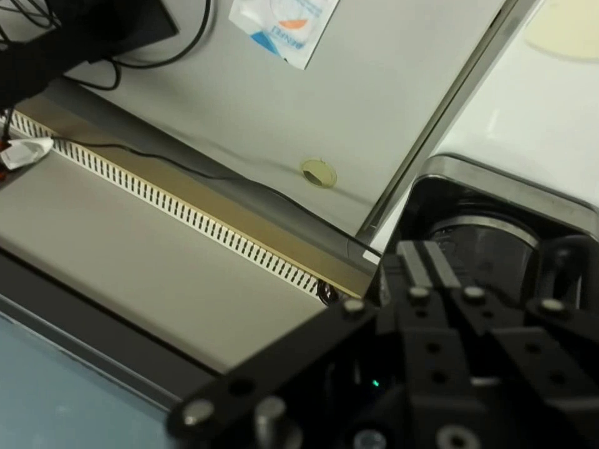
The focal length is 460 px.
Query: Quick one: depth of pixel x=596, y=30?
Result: About 35.7 cm
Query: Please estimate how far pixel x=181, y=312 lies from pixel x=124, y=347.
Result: About 9.7 cm
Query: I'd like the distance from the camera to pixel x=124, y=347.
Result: About 70.4 cm
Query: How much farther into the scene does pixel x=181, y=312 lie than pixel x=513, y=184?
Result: About 27.8 cm
